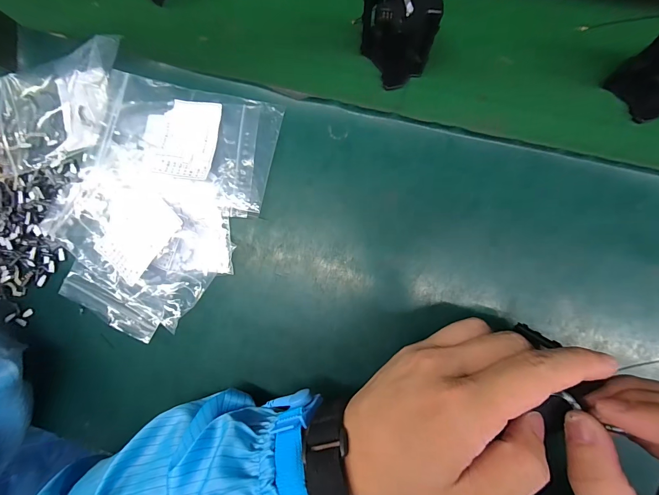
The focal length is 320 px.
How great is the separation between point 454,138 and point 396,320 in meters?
0.151

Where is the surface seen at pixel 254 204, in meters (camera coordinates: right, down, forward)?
(-0.062, -0.035, 0.261)

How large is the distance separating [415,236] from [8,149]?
0.372m

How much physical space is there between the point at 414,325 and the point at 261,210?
0.504 ft

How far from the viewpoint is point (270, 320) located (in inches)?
10.38

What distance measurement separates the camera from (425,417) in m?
0.152

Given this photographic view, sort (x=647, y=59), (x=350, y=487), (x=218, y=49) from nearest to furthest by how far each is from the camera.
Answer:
(x=350, y=487), (x=647, y=59), (x=218, y=49)

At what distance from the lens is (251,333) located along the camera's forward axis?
0.266 m

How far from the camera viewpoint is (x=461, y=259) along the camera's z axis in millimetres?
248

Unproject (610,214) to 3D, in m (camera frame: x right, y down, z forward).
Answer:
(0.210, -0.025, 0.236)

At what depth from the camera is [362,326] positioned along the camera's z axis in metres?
0.253

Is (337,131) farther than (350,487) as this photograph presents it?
Yes

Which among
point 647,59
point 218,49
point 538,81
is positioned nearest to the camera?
point 647,59

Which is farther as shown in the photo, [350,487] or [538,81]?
[538,81]

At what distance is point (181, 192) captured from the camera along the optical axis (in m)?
0.268

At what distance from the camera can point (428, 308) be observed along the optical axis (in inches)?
9.73

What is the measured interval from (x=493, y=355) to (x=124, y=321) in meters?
0.276

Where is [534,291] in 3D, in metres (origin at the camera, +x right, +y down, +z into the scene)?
(0.157, 0.034, 0.242)

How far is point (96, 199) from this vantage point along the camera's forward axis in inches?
10.62

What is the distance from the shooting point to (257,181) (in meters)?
0.262

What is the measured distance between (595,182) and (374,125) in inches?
6.80

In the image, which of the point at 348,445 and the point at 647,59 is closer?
the point at 348,445

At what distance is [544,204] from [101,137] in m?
0.366
